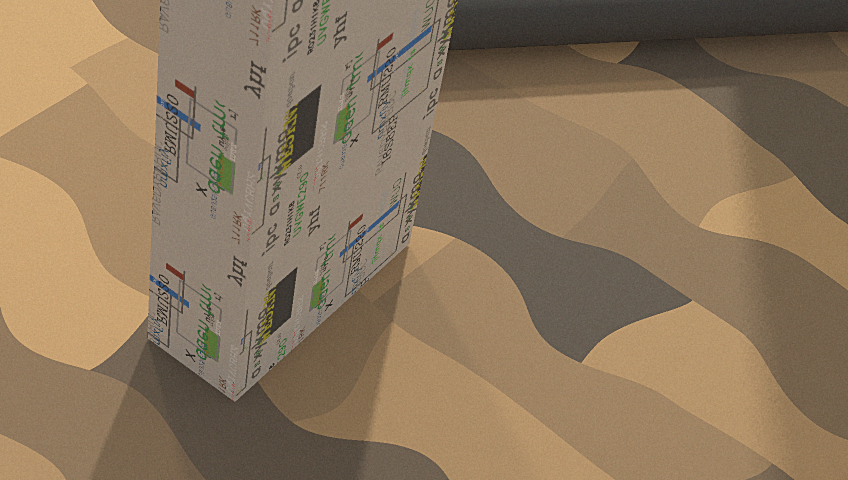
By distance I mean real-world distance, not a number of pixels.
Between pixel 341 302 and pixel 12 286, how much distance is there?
103 mm

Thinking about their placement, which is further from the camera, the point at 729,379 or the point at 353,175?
the point at 729,379

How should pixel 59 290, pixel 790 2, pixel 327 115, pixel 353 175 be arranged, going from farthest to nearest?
1. pixel 790 2
2. pixel 59 290
3. pixel 353 175
4. pixel 327 115

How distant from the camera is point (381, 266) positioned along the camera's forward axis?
1.984ft

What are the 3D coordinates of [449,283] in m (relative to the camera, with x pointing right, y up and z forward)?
(0.008, -0.014, 0.607)

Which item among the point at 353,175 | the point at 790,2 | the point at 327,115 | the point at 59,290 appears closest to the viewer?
the point at 327,115

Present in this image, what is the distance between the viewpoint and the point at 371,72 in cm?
51.2

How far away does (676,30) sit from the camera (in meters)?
0.69

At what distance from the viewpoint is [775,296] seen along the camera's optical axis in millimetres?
622

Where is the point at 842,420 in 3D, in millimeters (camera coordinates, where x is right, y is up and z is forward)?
(133, -57, 592)

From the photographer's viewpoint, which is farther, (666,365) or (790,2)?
(790,2)

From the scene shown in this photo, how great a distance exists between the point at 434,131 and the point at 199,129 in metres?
0.17

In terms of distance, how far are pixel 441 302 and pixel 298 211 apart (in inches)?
3.63

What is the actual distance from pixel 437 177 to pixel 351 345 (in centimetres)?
8.0

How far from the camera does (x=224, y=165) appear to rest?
1.624 feet

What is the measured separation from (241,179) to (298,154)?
0.060 feet

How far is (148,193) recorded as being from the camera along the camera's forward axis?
2.017 feet

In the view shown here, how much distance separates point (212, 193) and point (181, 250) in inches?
1.31

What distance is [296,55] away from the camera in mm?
468

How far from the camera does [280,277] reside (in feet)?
1.77

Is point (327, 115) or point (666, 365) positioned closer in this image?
point (327, 115)

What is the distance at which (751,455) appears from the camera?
22.75 inches

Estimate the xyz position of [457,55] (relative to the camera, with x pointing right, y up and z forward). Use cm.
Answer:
(1.2, 6.7, 67.8)
